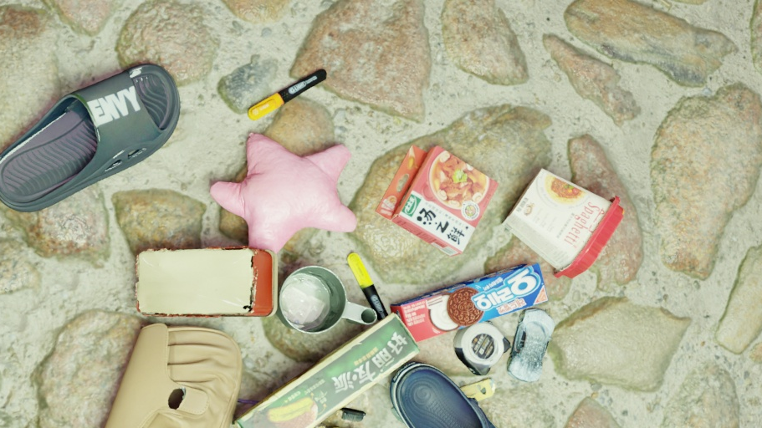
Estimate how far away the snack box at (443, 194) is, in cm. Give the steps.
Opposite edges: (396, 173), (479, 221)
Real size across the line of sight ≈ 13.1 cm
Size in the image = √((479 - 396)² + (221 - 173)²) = 96 px
Focal length ≈ 770 px
Distance from the camera = focal length × real size / size in the image = 770 × 13.1 / 96 = 105.1 cm
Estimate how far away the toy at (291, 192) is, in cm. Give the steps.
Opposite edges: (209, 192), (338, 193)
Real size across the line of sight ≈ 16.8 cm
Size in the image = √((338 - 209)² + (193 - 192)²) = 129 px
Distance from the camera = focal length × real size / size in the image = 770 × 16.8 / 129 = 100.3 cm
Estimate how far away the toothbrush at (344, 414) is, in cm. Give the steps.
Opposite edges: (237, 401), (364, 416)
Real size across the line of sight ≈ 17.1 cm
Size in the image = √((364 - 237)² + (416 - 401)²) = 128 px
Distance from the camera = focal length × real size / size in the image = 770 × 17.1 / 128 = 102.9 cm
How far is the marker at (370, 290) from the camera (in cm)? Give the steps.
Opposite edges: (349, 253), (384, 318)
Real size across the line of sight ≈ 10.1 cm
Size in the image = √((384 - 349)² + (318 - 253)²) = 74 px
Distance from the camera = focal length × real size / size in the image = 770 × 10.1 / 74 = 105.1 cm
